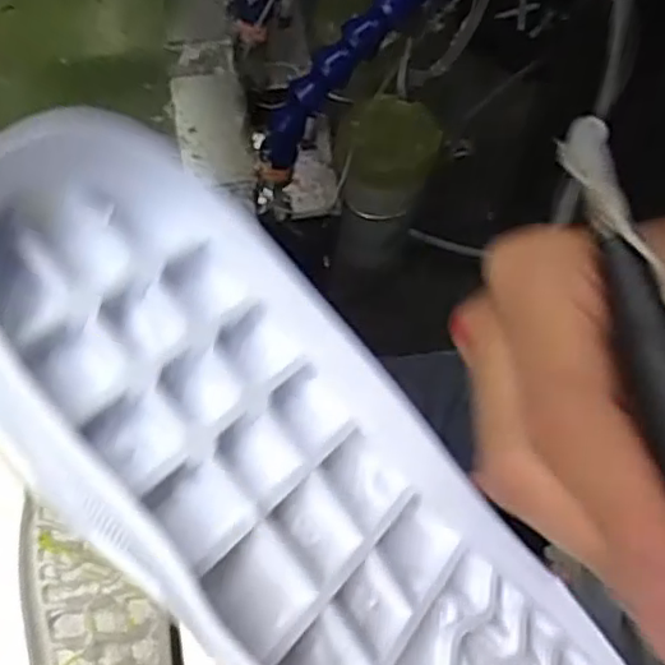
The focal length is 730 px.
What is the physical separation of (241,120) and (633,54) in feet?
0.799

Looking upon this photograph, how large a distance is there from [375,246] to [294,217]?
0.105m

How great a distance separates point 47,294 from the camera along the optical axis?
0.508ft

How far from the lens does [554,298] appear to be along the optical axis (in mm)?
175

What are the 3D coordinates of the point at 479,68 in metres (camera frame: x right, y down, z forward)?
(0.254, -0.471, 1.388)

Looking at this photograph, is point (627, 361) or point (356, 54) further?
point (356, 54)

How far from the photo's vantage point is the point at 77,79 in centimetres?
51.1

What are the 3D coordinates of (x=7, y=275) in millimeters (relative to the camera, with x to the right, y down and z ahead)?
(-71, -13, 154)

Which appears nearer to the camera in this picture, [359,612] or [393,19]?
[359,612]

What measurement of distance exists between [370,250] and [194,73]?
209 mm

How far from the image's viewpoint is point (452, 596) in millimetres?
183

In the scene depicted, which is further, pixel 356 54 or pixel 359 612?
pixel 356 54

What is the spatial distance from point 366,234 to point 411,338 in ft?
1.835

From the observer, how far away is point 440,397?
1.911 ft

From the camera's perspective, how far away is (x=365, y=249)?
624mm

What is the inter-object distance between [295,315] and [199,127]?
343 millimetres

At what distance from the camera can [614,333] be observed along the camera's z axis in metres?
0.168

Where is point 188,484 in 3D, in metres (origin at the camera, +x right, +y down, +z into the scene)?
(-0.031, 0.032, 0.151)

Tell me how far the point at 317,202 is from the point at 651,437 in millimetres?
419

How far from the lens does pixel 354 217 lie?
1.882 ft

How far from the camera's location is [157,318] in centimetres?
16.8
